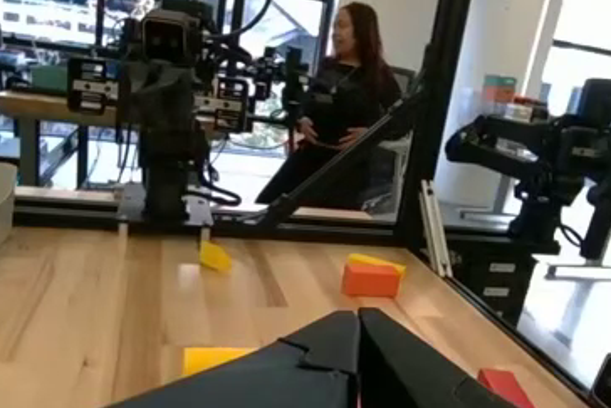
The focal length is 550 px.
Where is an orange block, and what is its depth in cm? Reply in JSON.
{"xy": [371, 281], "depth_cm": 64.4}
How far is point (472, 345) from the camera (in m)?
0.563
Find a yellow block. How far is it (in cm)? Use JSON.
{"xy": [207, 353], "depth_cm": 42.6}
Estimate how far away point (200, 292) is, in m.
0.586
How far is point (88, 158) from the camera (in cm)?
290.5
